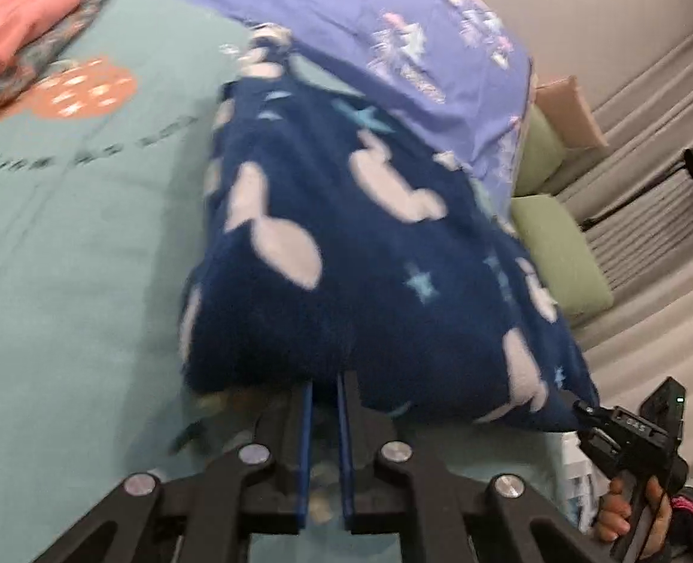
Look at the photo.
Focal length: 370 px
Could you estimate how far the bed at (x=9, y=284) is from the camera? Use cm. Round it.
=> 12
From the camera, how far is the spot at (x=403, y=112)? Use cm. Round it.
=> 82
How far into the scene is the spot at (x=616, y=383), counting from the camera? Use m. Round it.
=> 1.06
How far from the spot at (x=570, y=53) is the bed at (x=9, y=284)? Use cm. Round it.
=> 187
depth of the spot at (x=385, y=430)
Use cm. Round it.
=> 9
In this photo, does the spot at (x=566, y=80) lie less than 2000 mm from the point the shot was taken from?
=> yes
